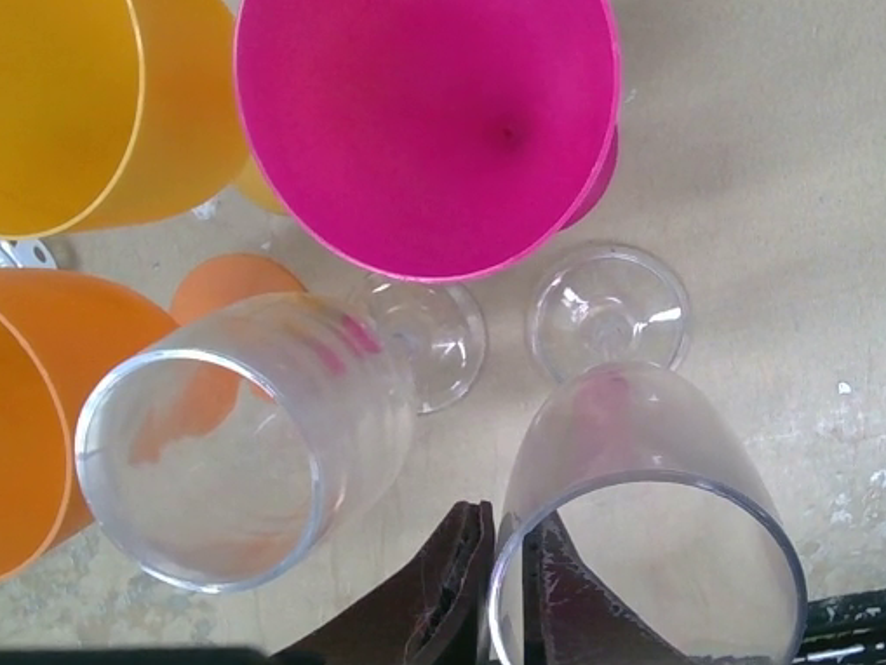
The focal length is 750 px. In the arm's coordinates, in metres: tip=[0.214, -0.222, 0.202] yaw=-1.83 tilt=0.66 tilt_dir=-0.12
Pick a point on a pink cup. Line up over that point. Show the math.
Pink cup: pixel (427, 73)
Where the gripper would land: (573, 370)
Gap right in the image ≈ -0.040 m
Gap up in the image ≈ 0.104 m
Image right, in the arm's axes = (cos(yaw), sin(yaw)) = (cos(-1.83), sin(-1.83)) = (-0.256, -0.967)
Image up, in the arm's axes = (-sin(yaw), cos(yaw)) = (0.967, -0.256)
Move = gap right × image right + gap up × image up = -0.040 × (-0.256, -0.967) + 0.104 × (0.967, -0.256) = (0.111, 0.012) m
New position = tip + move = (0.214, -0.222) + (0.111, 0.012) = (0.325, -0.210) m
Distance to move = √(0.111² + 0.012²) = 0.112 m
Lined up to begin with (within 0.02 m)? 0.112 ≥ 0.02, so no
